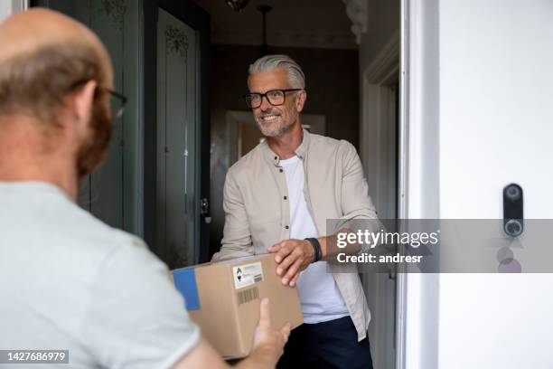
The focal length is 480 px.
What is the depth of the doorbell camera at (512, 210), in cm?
132.6
